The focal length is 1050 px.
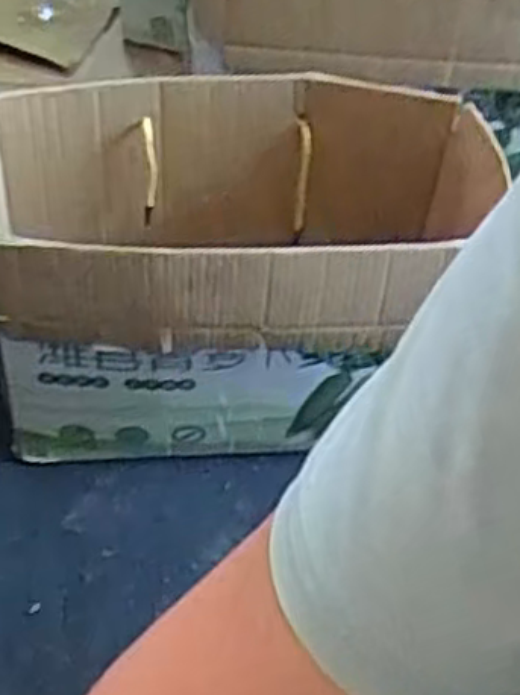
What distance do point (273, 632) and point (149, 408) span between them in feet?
1.801

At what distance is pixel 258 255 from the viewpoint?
668 mm

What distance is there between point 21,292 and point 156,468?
24.6 cm

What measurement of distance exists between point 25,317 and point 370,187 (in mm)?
297

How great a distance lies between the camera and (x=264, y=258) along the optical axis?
66.9cm

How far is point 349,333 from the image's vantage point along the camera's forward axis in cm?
72.0

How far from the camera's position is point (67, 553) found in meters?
0.816

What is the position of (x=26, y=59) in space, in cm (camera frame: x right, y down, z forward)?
(-24.7, -30.3, 110.4)

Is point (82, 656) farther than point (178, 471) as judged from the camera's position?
No

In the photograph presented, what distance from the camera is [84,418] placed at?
808 mm

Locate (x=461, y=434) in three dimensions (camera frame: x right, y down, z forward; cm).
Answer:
(4.3, 1.9, 22.4)

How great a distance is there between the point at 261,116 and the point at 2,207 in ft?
0.679

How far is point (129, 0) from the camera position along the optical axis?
1.060 m

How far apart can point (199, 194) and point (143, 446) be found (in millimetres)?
208

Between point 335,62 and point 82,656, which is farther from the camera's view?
point 335,62

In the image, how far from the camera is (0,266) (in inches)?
26.11

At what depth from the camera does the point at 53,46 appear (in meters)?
1.117

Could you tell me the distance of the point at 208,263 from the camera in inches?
26.30

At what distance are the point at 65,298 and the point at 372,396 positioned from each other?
46.2 centimetres

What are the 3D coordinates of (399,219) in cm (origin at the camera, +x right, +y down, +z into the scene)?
(11.2, -10.2, 85.1)
